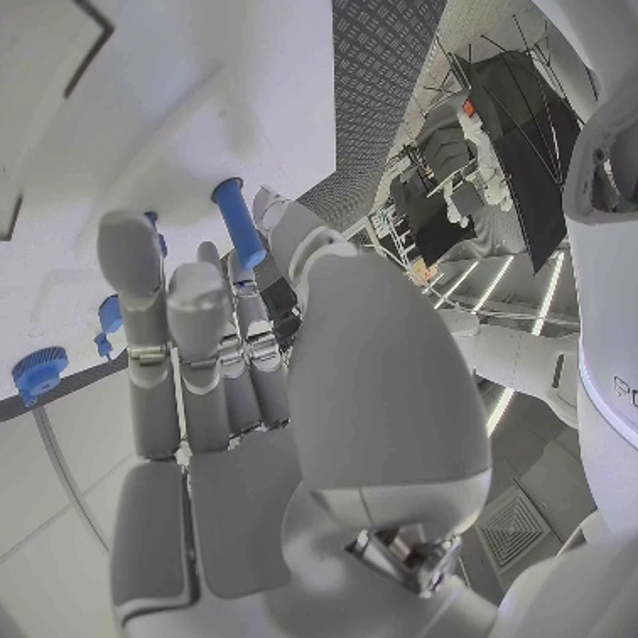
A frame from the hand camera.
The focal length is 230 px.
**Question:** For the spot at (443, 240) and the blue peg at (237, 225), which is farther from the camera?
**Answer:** The spot at (443, 240).

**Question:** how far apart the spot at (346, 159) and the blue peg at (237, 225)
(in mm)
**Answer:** About 156 mm.

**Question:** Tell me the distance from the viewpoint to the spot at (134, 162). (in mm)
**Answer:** About 64 mm.

